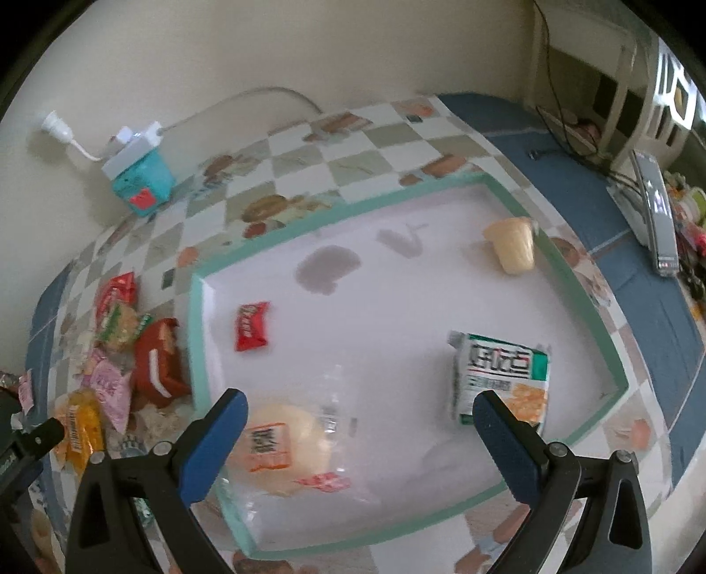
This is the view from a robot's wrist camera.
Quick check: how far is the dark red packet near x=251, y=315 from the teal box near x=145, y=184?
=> 31 cm
